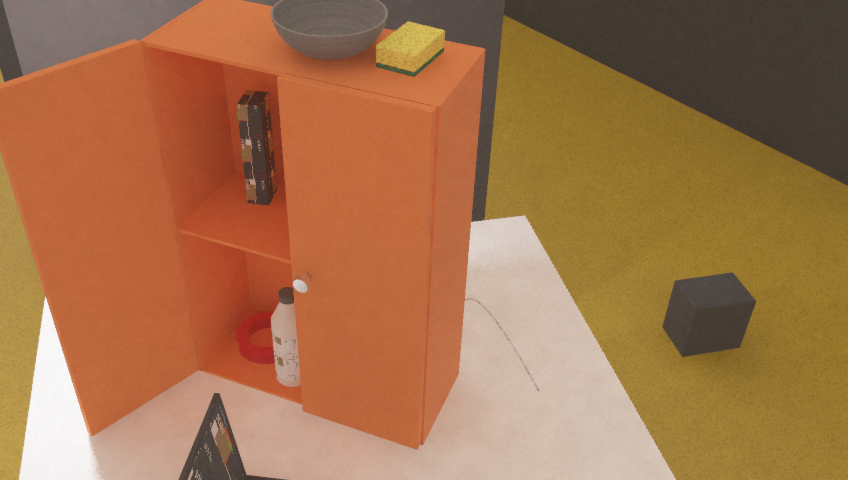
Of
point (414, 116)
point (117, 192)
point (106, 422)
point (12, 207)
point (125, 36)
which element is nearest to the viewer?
point (414, 116)

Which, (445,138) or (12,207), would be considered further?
(12,207)

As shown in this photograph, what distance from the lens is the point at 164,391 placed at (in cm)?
150.9

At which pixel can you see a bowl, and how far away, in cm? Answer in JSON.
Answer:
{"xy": [329, 24], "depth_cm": 120.2}

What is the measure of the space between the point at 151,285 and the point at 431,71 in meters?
0.586

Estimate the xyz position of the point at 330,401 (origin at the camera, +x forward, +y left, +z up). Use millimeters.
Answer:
(1439, 155, -268)

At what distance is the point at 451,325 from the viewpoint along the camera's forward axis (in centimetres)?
141.4

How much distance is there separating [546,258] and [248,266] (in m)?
0.630

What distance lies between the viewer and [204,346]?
1542mm

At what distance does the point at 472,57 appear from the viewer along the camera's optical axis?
116.3 centimetres

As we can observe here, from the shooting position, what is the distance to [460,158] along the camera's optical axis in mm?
1204

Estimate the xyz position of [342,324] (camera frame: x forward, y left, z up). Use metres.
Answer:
(1.320, 0.124, -0.129)

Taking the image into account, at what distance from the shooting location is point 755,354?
2.787 metres

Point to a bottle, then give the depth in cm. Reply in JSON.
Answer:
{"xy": [285, 339], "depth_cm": 145.4}

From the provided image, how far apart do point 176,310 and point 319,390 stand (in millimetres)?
273

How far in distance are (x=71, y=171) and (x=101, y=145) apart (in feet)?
0.175

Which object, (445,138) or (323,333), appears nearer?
(445,138)

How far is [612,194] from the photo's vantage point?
348.7 cm

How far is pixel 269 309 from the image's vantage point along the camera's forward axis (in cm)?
166.4
